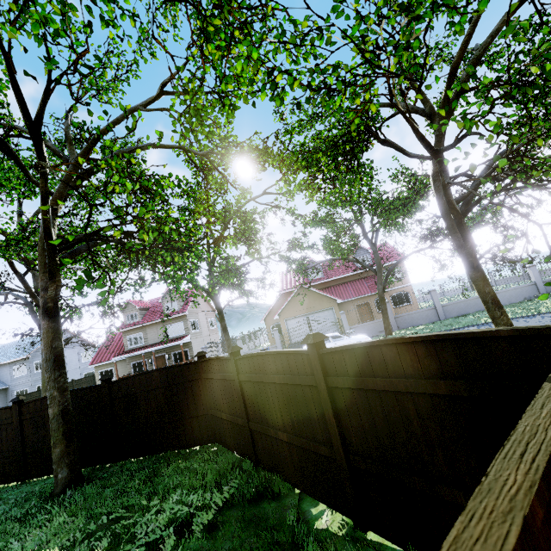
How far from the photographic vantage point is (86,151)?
939 centimetres

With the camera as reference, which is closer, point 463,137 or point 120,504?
point 463,137

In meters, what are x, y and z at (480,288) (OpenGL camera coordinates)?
(6.73, -0.44, -9.02)

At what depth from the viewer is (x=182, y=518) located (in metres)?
4.70

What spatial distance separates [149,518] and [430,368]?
5.55 metres

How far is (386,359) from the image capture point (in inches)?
123

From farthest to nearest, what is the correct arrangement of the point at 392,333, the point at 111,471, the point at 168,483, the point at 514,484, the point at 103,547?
the point at 392,333, the point at 111,471, the point at 168,483, the point at 103,547, the point at 514,484

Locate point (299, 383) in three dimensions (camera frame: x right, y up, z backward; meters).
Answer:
(0.38, -1.73, -4.41)

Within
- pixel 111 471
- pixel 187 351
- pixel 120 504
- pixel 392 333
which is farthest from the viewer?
pixel 187 351

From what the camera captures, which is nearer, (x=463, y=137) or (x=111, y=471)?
(x=463, y=137)

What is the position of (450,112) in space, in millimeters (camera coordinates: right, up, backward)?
(5892, 5487, -9266)

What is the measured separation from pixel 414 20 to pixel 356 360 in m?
4.77

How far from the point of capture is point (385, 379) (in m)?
3.13

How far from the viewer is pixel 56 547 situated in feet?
15.1

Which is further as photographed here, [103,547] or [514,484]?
[103,547]

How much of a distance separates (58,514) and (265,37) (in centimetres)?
1036

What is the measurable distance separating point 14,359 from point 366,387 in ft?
153

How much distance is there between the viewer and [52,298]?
26.5 ft

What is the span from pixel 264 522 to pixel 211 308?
34111 mm

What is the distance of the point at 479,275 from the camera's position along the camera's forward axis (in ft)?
29.6

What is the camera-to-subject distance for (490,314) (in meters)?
9.01

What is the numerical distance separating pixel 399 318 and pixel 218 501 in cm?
2080

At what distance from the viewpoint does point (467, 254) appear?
29.4ft
